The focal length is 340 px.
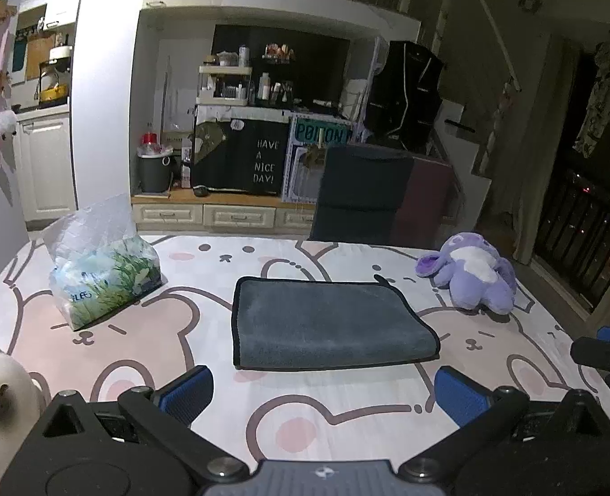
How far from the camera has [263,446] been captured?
0.312 metres

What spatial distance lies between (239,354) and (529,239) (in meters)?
3.111

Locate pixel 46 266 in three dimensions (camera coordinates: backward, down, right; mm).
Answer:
(-512, 16, -507)

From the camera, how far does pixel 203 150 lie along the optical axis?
2.056 meters

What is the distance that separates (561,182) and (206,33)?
10.397 feet

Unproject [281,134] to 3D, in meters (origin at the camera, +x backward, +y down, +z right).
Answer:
(-2.059, -0.729, -0.153)

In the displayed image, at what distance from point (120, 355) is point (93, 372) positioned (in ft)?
0.156

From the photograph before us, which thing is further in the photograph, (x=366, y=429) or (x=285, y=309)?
(x=285, y=309)

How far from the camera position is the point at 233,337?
417 mm

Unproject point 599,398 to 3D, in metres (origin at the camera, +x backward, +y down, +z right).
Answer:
(-0.400, 0.263, 0.557)

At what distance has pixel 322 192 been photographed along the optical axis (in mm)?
1321

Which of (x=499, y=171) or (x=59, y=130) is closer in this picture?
(x=59, y=130)

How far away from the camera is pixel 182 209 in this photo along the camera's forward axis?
212.1 centimetres

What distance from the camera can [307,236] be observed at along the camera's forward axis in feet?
7.788

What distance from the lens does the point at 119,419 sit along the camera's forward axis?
80mm

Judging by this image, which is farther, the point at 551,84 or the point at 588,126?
the point at 551,84

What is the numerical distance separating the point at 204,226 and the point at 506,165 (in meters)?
2.691

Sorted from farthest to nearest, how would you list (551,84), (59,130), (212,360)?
(551,84)
(59,130)
(212,360)

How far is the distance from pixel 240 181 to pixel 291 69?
0.829 meters

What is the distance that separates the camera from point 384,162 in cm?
130.5

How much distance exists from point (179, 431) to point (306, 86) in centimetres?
248.2

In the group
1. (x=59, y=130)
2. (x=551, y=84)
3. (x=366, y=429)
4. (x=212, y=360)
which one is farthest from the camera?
(x=551, y=84)

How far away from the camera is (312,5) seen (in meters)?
1.584
